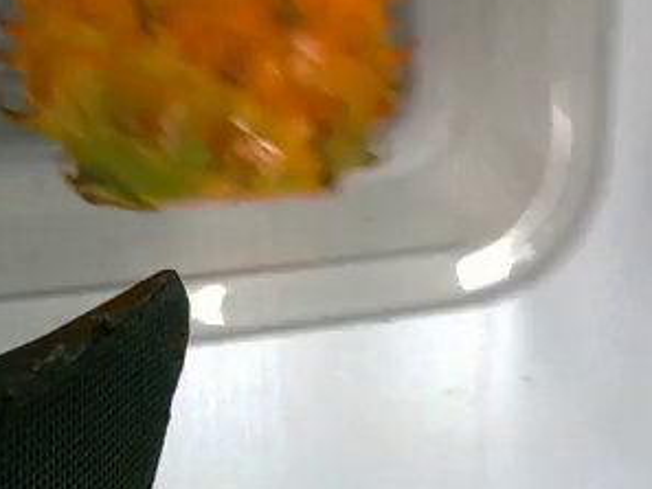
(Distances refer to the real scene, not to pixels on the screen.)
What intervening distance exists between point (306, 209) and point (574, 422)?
151 millimetres

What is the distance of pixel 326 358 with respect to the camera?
0.326 m

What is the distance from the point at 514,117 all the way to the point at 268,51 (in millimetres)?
141

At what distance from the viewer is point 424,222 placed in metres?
0.316

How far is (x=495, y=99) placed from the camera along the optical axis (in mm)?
308

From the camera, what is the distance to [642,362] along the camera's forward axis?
356 mm

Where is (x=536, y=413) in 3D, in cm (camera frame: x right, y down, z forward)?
(8.7, 6.9, 35.3)

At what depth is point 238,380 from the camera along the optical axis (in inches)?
12.67

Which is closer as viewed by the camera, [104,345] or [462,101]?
[104,345]

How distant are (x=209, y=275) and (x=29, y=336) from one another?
59mm

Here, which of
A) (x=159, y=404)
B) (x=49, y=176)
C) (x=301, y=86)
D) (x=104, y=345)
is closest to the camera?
(x=104, y=345)

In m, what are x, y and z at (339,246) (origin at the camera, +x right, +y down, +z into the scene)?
(0.005, 0.000, 0.313)

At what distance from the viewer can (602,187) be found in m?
0.326

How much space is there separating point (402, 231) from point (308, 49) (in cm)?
13.0

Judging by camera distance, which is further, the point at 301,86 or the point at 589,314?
the point at 589,314

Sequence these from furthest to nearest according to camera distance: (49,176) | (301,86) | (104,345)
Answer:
(49,176), (301,86), (104,345)

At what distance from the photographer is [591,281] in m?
0.338

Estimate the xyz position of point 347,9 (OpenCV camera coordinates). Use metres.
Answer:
(0.005, -0.055, 0.197)

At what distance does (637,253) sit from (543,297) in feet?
0.145

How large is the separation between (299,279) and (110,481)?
0.191 metres

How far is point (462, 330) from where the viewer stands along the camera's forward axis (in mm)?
333

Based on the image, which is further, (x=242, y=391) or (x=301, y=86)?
(x=242, y=391)

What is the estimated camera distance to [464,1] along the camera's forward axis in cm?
29.4
